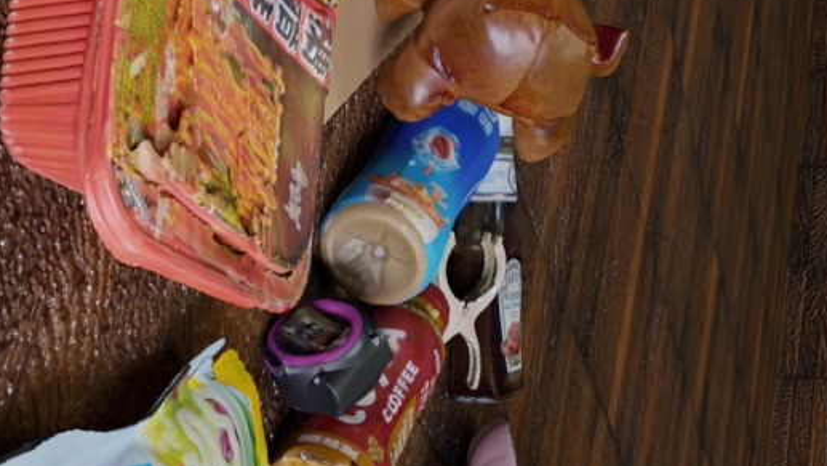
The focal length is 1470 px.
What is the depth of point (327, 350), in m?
0.696
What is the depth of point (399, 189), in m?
0.805
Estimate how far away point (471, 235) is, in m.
0.962
